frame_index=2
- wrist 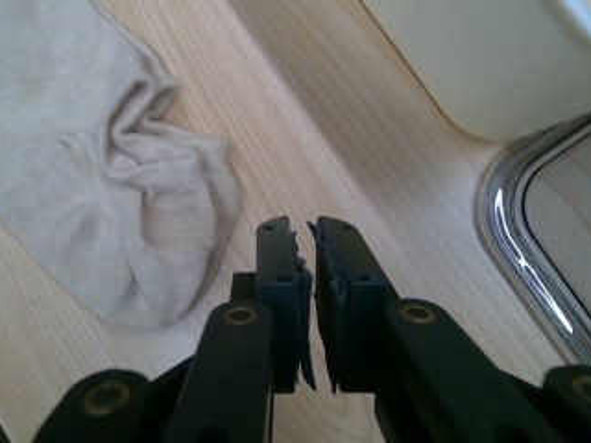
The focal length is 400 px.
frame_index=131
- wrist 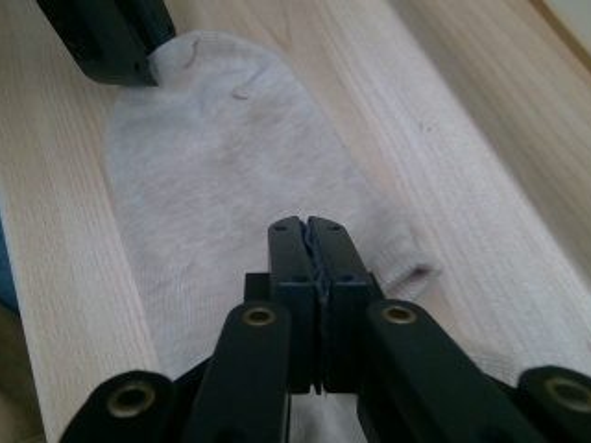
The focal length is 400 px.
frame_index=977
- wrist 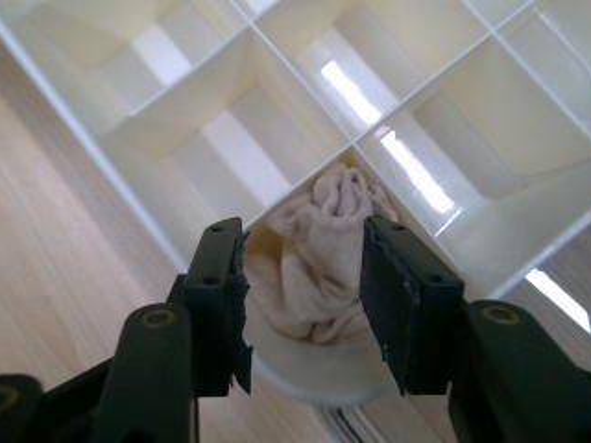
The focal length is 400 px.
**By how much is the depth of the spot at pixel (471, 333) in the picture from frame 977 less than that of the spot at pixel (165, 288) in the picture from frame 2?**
92mm

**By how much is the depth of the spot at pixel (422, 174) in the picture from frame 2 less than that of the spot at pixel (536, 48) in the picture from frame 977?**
31mm

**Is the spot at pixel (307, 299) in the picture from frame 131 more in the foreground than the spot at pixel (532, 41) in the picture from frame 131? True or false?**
True

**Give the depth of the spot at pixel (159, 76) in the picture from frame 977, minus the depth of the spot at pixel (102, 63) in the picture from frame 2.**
29mm

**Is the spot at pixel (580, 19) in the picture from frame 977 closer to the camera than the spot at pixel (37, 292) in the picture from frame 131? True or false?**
False

